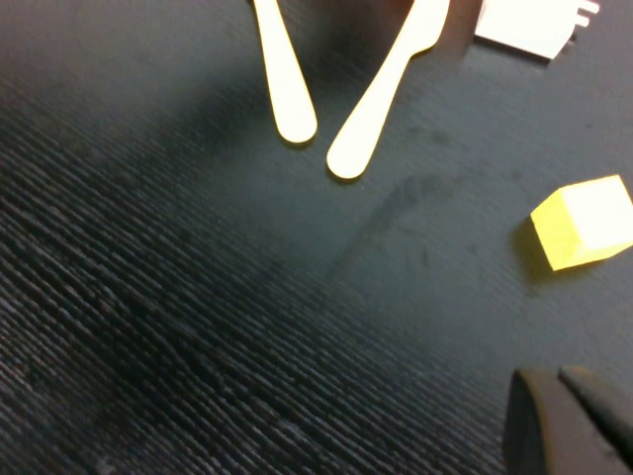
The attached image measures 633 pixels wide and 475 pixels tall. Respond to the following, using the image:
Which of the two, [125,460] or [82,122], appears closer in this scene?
[125,460]

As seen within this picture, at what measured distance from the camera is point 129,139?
1.091 feet

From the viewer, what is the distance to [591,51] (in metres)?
0.39

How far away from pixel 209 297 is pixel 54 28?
18.5 centimetres

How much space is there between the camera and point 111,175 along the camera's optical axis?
325 mm

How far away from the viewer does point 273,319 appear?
0.31 metres

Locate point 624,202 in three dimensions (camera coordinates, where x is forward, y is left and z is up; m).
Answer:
(0.311, -0.159, 0.025)

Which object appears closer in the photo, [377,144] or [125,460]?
[125,460]

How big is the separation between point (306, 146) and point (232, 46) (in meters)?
0.08

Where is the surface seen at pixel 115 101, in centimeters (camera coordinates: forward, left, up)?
(33.9, 11.2, 8.4)

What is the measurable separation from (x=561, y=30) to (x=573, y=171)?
0.275 ft

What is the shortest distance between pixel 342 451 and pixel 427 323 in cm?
7.9

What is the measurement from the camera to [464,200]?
342mm

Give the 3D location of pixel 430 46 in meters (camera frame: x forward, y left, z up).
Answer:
(0.373, -0.072, 0.127)

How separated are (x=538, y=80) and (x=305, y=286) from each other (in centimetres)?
19.9

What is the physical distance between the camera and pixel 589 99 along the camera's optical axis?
375 mm

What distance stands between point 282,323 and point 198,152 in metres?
0.11

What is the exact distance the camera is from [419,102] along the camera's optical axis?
0.36 m

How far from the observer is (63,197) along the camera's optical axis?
31.8 cm

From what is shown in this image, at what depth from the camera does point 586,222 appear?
305 millimetres
